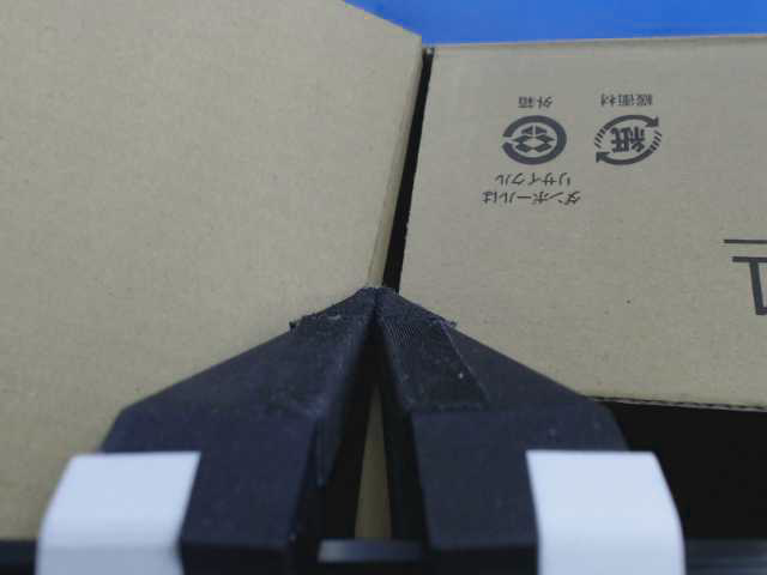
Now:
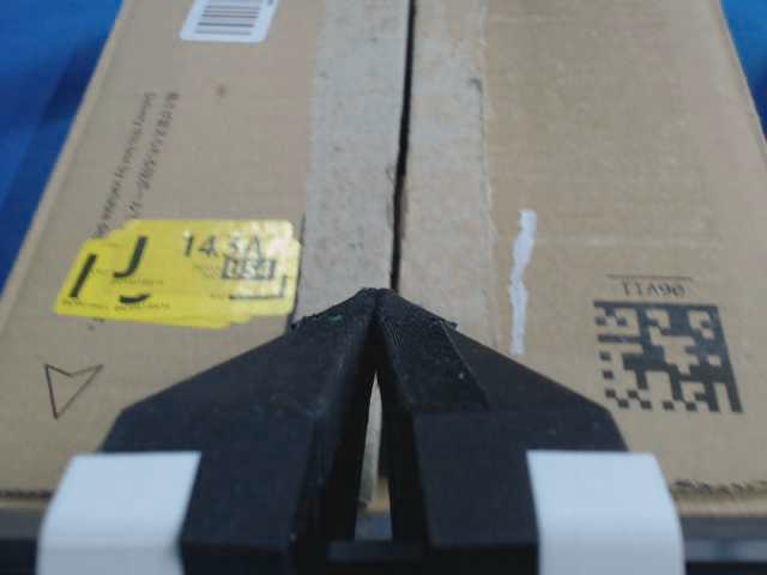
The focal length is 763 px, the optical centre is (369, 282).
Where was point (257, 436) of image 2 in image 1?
on the gripper
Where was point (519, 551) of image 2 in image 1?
on the gripper
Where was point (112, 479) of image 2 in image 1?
on the gripper
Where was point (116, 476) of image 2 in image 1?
on the gripper
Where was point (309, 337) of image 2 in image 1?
on the gripper
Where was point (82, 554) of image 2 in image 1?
on the gripper
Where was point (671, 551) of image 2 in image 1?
on the gripper
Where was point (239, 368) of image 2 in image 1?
on the gripper
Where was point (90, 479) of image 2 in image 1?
on the gripper
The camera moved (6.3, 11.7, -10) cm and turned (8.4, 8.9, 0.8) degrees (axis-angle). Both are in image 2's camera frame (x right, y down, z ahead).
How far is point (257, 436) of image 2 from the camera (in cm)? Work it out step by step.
Match in image 1: it moves with the camera, so can't triangulate
Depth ≈ 7.3 cm
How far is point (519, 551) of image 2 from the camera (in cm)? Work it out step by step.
Match in image 1: it moves with the camera, so can't triangulate
Depth ≈ 6.2 cm
